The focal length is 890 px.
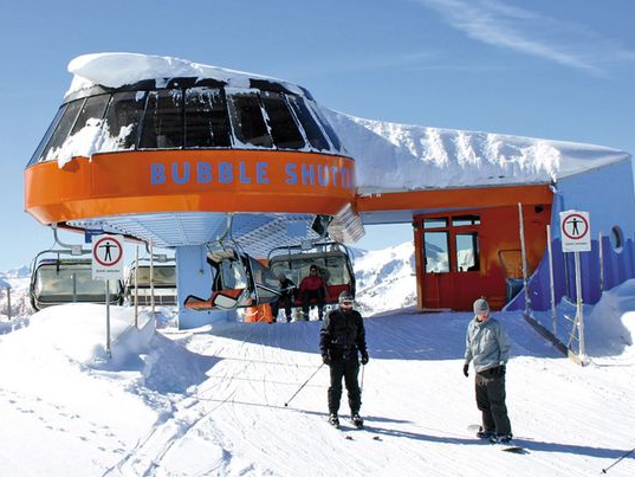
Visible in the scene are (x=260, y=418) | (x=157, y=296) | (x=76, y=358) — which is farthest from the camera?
(x=157, y=296)

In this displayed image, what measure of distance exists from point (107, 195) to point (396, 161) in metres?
9.97

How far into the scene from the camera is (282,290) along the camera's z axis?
2201cm

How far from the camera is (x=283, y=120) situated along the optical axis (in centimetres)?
1984

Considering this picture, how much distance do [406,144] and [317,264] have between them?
482 centimetres

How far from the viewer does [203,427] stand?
979cm

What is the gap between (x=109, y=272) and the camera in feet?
46.7

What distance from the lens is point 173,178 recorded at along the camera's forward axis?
18537 millimetres

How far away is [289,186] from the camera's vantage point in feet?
63.7

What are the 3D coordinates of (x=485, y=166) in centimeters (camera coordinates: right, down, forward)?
(471, -202, 2485)

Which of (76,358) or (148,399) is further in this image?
(76,358)

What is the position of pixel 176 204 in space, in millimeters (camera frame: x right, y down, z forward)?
(-2966, -723, 18728)

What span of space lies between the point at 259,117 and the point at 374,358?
246 inches

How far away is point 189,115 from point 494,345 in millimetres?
10922

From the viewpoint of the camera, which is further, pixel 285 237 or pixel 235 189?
pixel 285 237

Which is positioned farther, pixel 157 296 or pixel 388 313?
pixel 157 296

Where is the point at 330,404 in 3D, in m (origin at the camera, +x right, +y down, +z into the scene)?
(0.15, 1.95, 10.47)

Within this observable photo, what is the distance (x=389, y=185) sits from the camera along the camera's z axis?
25371mm

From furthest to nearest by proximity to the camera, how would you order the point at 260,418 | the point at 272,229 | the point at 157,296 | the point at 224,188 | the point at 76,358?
the point at 157,296
the point at 272,229
the point at 224,188
the point at 76,358
the point at 260,418

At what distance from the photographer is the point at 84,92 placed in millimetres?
20345

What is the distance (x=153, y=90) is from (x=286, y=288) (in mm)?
6045

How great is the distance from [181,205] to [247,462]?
11.1m

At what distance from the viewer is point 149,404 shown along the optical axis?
10688 millimetres
